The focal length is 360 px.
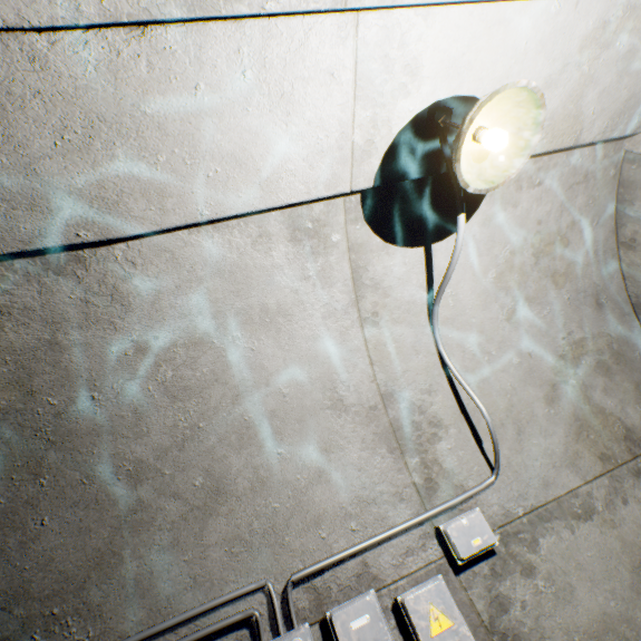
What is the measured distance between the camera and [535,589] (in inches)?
86.0

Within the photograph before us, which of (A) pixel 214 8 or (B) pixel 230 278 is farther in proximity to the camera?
(B) pixel 230 278

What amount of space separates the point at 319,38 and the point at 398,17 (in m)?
0.40

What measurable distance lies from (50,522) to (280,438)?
4.42 feet

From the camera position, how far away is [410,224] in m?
2.50

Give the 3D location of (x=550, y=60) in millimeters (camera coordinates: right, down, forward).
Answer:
(1324, -1505, 2099)

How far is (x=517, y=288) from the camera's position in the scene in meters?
2.93

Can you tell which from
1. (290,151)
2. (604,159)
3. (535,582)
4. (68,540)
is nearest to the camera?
(290,151)

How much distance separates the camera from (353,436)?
8.09 ft

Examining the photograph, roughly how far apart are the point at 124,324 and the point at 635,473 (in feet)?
11.9

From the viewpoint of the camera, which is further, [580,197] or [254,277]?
[580,197]

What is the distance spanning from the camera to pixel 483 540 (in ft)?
7.23

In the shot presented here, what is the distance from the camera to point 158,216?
178cm

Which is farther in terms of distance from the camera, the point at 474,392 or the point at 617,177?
the point at 617,177

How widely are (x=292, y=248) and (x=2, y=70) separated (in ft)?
4.80

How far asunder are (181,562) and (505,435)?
7.64 ft

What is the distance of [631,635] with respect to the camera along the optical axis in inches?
80.9

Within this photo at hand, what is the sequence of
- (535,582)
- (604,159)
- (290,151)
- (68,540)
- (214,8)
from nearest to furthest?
(214,8) < (290,151) < (68,540) < (535,582) < (604,159)

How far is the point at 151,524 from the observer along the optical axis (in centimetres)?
207

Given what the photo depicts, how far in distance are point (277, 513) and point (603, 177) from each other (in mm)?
3606

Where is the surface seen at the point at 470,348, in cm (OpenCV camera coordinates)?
(116, 21, 280)

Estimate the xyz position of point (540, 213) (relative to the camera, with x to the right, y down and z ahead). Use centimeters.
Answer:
(173, -85, 288)

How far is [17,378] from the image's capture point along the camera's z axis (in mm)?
1895
